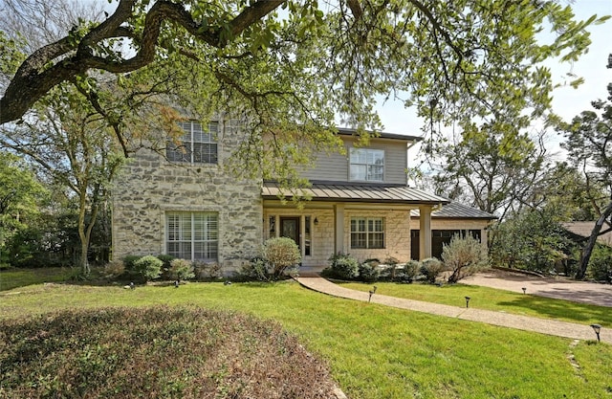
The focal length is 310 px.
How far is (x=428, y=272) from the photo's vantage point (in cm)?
1195

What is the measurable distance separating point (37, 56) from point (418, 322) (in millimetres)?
6901

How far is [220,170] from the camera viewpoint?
39.5 feet

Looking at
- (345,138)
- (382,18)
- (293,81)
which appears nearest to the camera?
(382,18)

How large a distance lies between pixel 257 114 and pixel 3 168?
427 inches

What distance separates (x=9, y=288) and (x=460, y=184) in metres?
29.1

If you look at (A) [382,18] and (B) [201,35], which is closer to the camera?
(B) [201,35]

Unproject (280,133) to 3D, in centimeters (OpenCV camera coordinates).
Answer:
(-60, -157, 742)

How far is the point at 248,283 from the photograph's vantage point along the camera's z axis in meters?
10.4

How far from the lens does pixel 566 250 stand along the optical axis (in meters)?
17.1

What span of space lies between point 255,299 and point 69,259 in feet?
42.8

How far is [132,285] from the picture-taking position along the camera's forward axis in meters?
9.44

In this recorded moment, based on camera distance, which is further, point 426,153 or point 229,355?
point 426,153

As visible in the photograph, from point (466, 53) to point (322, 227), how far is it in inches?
420

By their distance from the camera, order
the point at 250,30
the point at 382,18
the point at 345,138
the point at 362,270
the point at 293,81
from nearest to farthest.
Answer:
1. the point at 250,30
2. the point at 382,18
3. the point at 293,81
4. the point at 362,270
5. the point at 345,138

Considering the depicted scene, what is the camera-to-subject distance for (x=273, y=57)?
6012mm

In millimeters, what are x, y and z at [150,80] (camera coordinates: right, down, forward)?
(-3107, -2371, 6227)

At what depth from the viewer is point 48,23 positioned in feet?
17.0

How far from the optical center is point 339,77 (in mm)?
5887

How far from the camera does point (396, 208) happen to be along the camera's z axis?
50.5 feet

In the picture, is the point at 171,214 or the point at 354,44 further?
the point at 171,214

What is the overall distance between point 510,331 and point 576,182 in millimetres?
16377

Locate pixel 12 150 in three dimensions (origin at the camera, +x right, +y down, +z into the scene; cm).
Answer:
(-1028, -171, 1092)
